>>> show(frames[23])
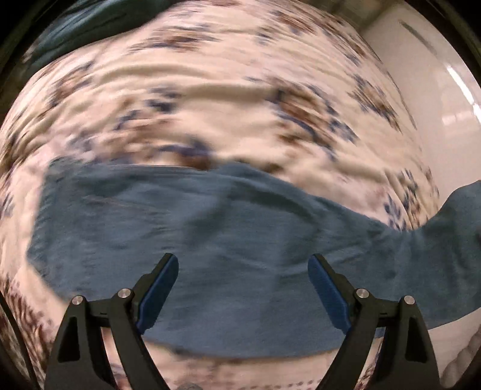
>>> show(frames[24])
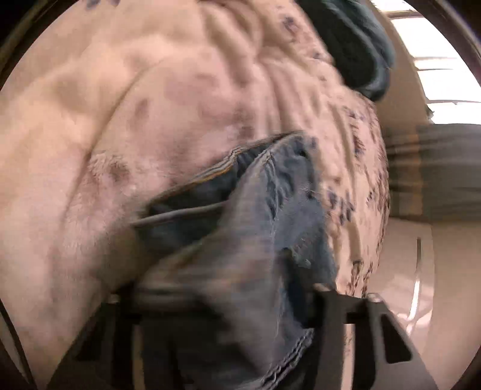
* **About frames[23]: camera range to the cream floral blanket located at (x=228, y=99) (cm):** 27
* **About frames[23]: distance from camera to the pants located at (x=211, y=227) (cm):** 21
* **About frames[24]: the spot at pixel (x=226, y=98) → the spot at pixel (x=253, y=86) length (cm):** 4
